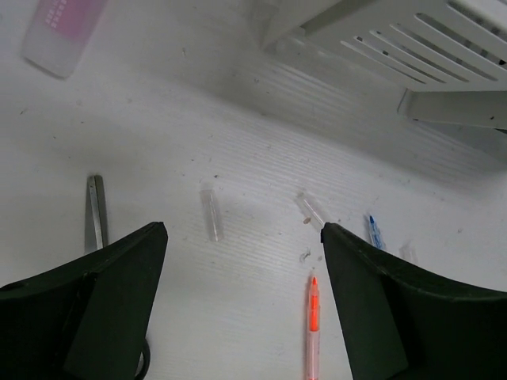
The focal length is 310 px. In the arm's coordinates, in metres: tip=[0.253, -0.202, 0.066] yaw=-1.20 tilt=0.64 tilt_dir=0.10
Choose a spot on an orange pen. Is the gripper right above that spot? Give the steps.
Orange pen: pixel (313, 317)
Where the gripper would land: (230, 197)
Offset right in the image ≈ 0.060 m
Offset up in the image ≈ -0.100 m
Image right, in the arm's axes = (cos(yaw), sin(yaw)) = (cos(-1.20), sin(-1.20)) = (0.362, -0.932)
Image up, in the arm's axes = (-sin(yaw), cos(yaw)) = (0.932, 0.362)
Move = offset right * image right + offset up * image up = 0.060 * (0.362, -0.932) + (-0.100) * (0.932, 0.362) = (-0.071, -0.092) m
Target = tip + move = (0.253, -0.202) + (-0.071, -0.092) = (0.182, -0.294) m
Length of the move = sqrt((-0.071)^2 + (-0.092)^2) = 0.116 m
Lined up (within 0.02 m)? 0.116 >= 0.02, so no
